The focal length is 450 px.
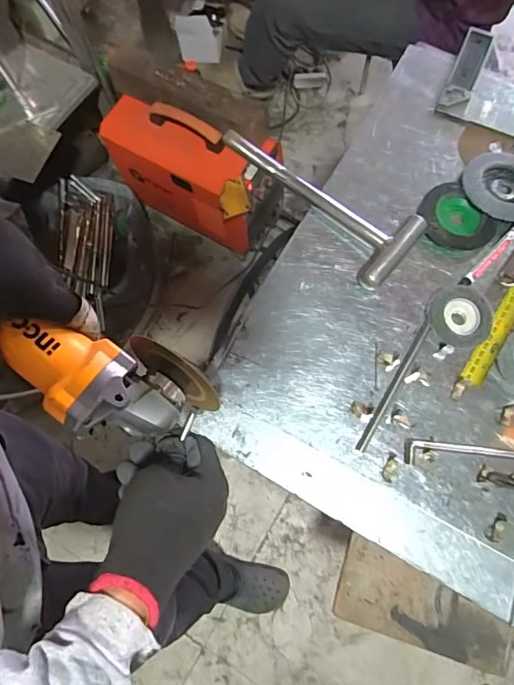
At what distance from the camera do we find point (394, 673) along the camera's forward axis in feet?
3.721

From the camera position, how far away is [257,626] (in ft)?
3.900

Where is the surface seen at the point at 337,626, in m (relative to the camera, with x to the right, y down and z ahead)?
(0.210, 0.743, 1.177)

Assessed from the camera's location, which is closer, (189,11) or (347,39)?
(347,39)

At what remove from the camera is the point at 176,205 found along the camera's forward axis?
135.0cm

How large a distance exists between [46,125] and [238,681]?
1.518 metres

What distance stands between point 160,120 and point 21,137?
0.351m

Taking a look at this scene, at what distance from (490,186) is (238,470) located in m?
0.991

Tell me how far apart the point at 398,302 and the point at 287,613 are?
104.4 cm

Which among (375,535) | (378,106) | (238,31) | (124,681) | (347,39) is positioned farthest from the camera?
(238,31)

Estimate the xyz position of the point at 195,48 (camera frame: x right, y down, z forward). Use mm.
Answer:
(-208, -991, 1516)

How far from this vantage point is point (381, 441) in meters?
0.436

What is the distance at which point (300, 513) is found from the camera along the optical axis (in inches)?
49.30

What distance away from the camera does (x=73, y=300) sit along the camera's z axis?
0.359 m

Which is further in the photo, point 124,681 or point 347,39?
point 347,39

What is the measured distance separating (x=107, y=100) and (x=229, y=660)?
1.576 metres

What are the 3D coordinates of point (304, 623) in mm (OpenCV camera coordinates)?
(125, 739, 1182)

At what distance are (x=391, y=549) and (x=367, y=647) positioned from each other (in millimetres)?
978

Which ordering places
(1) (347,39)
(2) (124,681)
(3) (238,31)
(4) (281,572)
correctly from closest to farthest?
(2) (124,681) → (1) (347,39) → (4) (281,572) → (3) (238,31)

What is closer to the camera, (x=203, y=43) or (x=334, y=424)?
(x=334, y=424)

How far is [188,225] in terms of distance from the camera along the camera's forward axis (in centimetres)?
146.2

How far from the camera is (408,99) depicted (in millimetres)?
542

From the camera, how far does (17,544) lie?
406mm
